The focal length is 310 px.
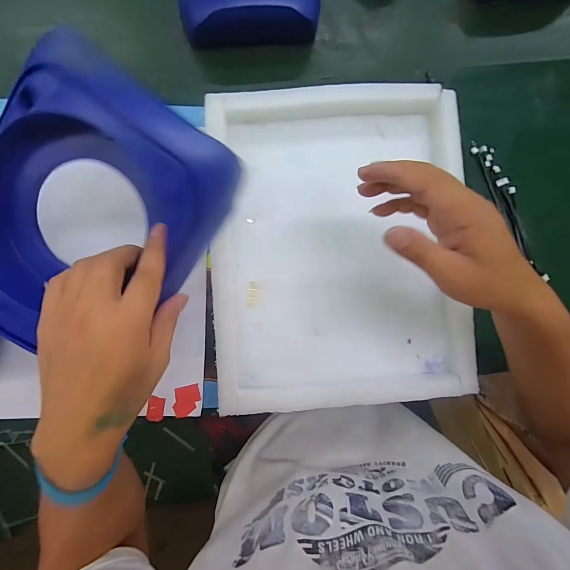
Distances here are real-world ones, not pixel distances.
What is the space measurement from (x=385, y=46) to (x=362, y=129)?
143mm

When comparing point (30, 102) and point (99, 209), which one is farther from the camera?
point (99, 209)

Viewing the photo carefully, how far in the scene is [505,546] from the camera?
21.7cm

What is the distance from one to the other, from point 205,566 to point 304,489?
0.355 ft

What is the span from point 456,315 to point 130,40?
163.8 centimetres

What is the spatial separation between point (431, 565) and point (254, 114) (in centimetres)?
44.9

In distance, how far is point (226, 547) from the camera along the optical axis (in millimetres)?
292

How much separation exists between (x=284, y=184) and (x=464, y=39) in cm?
33.4

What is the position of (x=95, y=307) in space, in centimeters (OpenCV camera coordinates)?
(-12.6, 1.5, 20.7)

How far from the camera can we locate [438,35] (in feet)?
1.41

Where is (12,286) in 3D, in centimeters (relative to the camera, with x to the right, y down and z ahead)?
(-21.4, 0.1, 24.5)

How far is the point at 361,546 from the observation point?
0.24 meters

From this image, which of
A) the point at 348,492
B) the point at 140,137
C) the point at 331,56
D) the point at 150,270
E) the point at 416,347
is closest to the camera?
the point at 140,137

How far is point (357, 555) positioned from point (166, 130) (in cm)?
33.5

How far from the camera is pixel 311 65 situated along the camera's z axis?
0.43 m

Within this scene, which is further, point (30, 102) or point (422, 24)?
point (422, 24)

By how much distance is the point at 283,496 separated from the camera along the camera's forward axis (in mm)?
315

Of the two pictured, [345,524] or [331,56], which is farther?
[331,56]

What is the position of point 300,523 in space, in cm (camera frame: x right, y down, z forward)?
(1.4, 20.6, 26.8)

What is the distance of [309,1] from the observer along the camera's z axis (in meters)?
0.38

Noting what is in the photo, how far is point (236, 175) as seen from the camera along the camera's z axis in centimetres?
26.0

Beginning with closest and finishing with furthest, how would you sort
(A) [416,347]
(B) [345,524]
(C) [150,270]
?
1. (C) [150,270]
2. (B) [345,524]
3. (A) [416,347]

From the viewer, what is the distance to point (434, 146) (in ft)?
1.22
